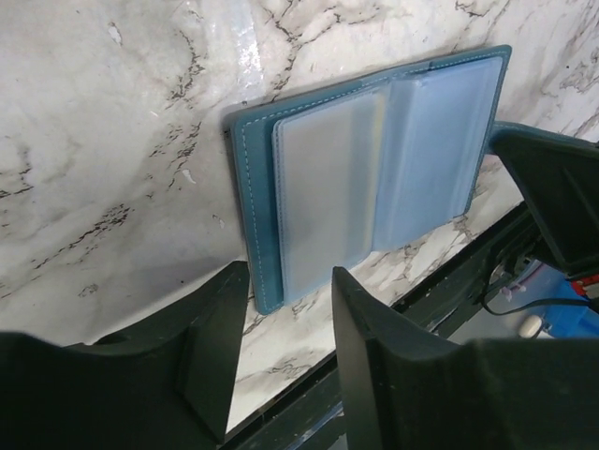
Prompt: Where along the depth axis is point (348, 116), counting from the camera?
A: 292 millimetres
B: 207 millimetres
C: 147 millimetres
Response: C: 147 millimetres

Prompt: depth from camera for point (135, 172)
A: 113 millimetres
B: 74 millimetres
Response: A: 113 millimetres

Prompt: Point (366, 155) or point (10, 104), which one's closer?
A: point (366, 155)
B: point (10, 104)
Response: B: point (10, 104)

